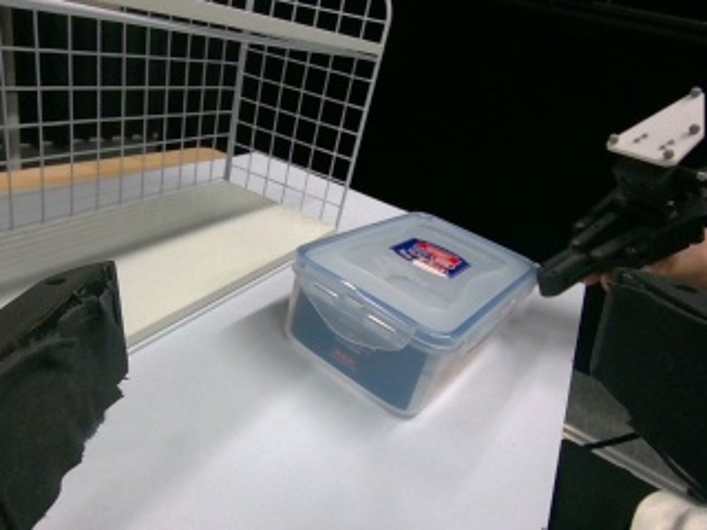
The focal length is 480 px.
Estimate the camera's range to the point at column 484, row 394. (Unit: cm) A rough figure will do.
35
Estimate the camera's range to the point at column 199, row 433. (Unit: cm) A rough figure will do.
25
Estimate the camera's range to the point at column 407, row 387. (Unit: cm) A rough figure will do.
29
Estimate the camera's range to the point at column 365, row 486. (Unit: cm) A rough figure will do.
25
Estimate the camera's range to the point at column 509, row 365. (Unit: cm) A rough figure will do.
39
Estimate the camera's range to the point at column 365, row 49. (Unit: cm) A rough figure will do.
41
